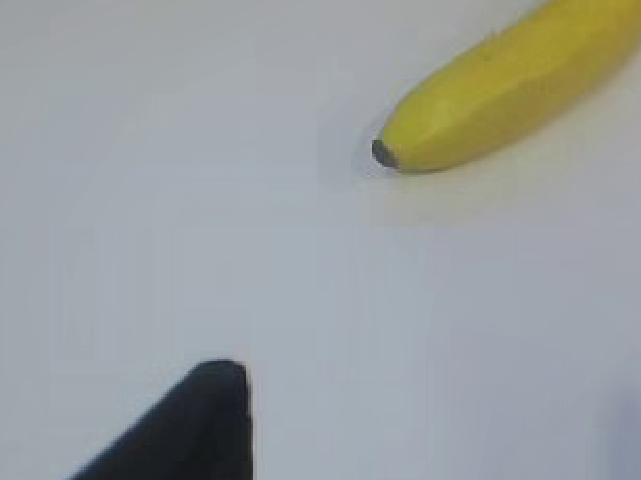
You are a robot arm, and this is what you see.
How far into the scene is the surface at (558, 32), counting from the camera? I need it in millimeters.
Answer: 389 mm
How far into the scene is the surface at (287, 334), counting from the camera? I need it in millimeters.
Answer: 377 mm
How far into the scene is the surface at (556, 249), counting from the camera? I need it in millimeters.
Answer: 383 mm
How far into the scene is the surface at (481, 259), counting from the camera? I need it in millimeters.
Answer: 384 mm
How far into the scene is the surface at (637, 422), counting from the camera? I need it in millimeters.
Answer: 347 mm
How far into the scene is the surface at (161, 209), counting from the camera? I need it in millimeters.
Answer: 410 mm
